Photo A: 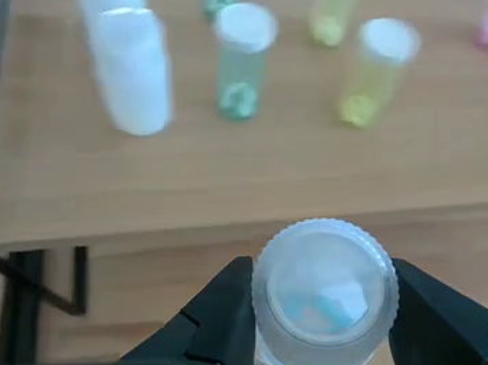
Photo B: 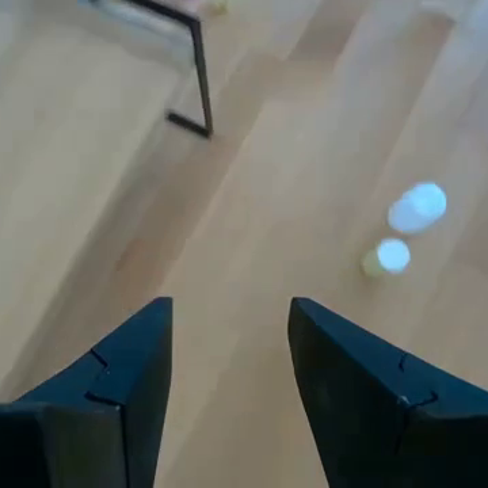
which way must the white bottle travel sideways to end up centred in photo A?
right
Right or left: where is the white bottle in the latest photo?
right
